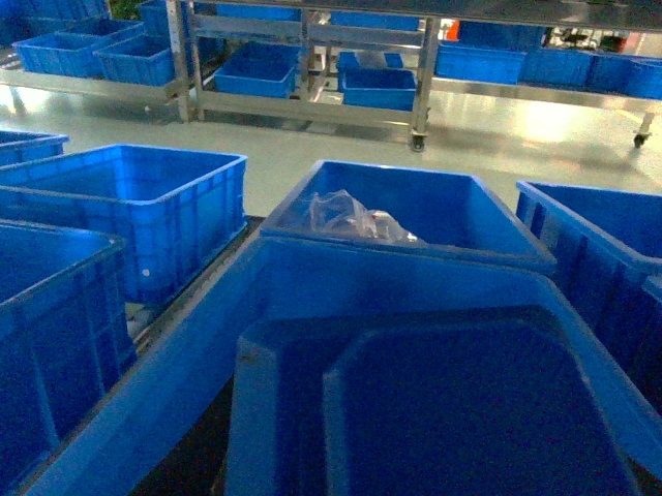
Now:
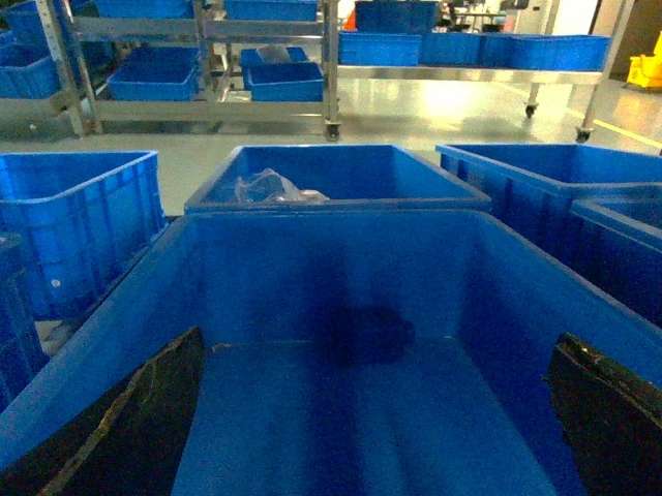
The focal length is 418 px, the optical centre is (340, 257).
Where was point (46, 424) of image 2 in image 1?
[124, 431]
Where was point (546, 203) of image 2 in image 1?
[620, 271]
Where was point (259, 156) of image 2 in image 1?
[337, 172]
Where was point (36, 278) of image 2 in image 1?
[132, 267]
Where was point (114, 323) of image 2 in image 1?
[186, 345]
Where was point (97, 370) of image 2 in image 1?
[167, 385]
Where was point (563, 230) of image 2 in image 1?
[633, 303]
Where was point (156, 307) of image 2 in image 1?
[222, 326]
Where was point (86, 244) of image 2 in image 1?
[174, 242]
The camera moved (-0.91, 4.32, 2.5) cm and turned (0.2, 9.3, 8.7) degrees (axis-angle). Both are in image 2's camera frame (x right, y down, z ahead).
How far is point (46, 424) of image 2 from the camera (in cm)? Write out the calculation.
In image 1: (124, 431)
Lens distortion: small
Without the rotation = (124, 431) rotated by (-0.2, -9.3, -8.7) degrees = (63, 490)
Parallax in y = 490 − 424 = 66 px
Pixels from centre = 490 − 257 = 233 px
Depth = (focal length × move down − pixels from centre × move ahead) ÷ parallax = (418 × 4.32 − 233 × 2.5) ÷ 66 = (1805.76 − 582.5) ÷ 66 = 1223.26 ÷ 66 = 18.5 cm
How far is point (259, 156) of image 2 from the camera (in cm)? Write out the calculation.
In image 1: (337, 172)
Lens distortion: small
Without the rotation = (337, 172) rotated by (-0.2, -9.3, -8.7) degrees = (256, 179)
Parallax in y = 179 − 156 = 23 px
Pixels from centre = 179 − 257 = -78 px
Depth = (focal length × move down − pixels from centre × move ahead) ÷ parallax = (418 × 4.32 − (-78) × 2.5) ÷ 23 = (1805.76 − (-195)) ÷ 23 = 2000.76 ÷ 23 = 87.0 cm
